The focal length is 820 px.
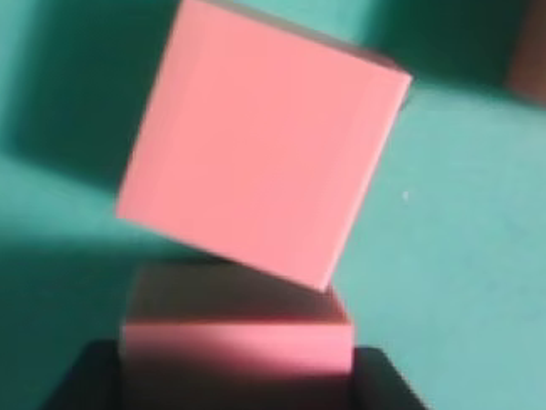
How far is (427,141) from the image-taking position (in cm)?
13.5

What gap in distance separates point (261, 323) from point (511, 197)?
0.053m

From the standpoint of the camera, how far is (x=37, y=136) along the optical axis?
0.442ft

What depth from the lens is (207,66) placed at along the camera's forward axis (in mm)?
102

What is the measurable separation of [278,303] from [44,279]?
0.047m

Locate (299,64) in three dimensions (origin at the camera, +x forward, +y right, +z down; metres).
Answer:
(0.102, 0.003, -0.017)

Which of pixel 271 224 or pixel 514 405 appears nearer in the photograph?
pixel 271 224

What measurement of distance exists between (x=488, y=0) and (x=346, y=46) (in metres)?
0.025

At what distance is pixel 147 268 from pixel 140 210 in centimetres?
2.8

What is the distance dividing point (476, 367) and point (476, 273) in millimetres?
17

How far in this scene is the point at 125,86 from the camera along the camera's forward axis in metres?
0.132

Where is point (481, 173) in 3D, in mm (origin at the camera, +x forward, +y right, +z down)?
(136, 34, -5)

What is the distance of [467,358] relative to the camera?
0.145 metres

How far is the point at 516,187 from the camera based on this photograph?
0.137 metres

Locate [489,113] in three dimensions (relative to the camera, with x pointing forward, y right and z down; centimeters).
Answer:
(13.4, 3.5, -1.5)

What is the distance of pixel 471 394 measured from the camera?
147 millimetres

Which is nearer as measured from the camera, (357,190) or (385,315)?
(357,190)

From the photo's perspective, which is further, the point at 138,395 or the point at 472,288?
the point at 472,288

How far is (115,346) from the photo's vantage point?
12.1 centimetres

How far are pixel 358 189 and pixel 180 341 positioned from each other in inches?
1.19

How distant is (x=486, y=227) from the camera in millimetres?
139
